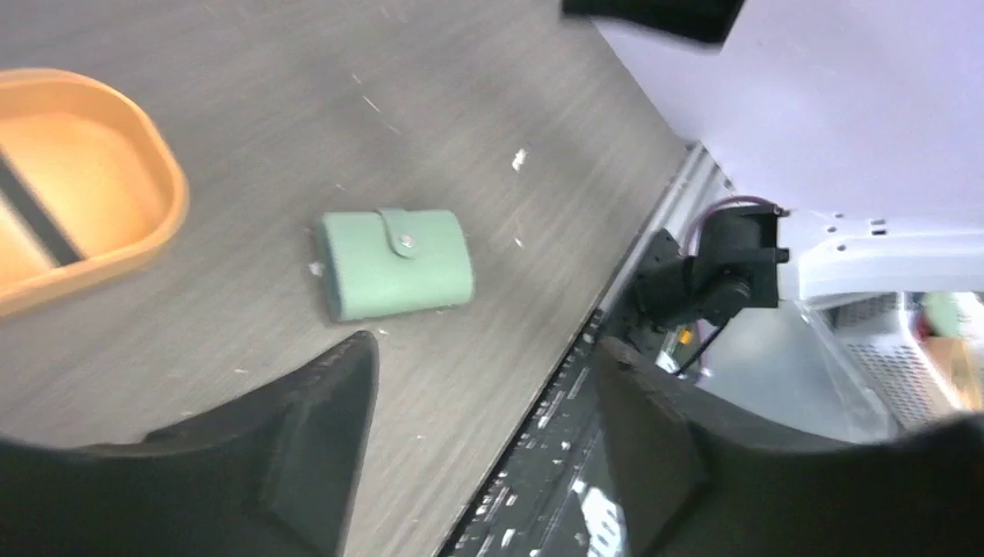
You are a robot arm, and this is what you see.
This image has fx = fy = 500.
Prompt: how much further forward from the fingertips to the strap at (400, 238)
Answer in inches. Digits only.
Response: 6.5

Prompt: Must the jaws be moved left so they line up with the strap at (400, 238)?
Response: Yes.

